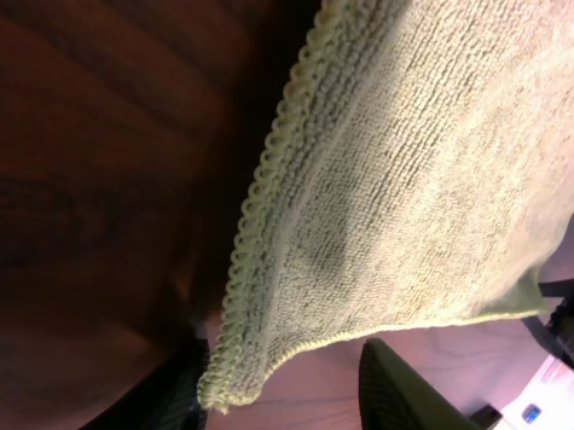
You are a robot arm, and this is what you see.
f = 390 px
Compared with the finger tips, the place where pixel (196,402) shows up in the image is lower.
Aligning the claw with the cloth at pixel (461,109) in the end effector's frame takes 5 cm to the right and 5 cm up.
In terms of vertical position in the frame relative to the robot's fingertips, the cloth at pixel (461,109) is further up.
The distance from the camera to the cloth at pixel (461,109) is 11 cm.
